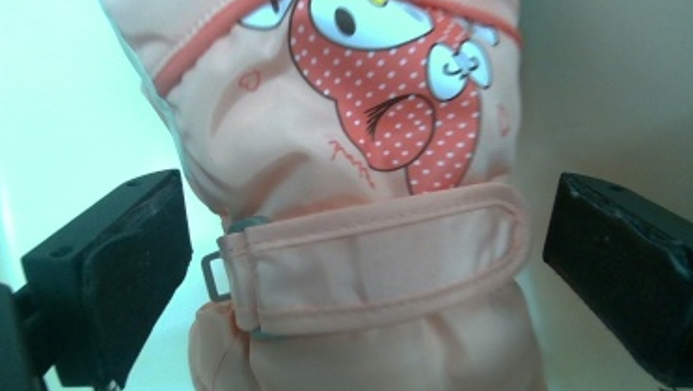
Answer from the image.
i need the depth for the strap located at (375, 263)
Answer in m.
0.066 meters
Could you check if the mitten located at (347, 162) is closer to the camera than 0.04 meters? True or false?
false
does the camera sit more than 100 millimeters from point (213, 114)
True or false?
false
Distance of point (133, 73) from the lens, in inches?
6.5 inches
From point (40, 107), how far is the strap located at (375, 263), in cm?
16.9 centimeters
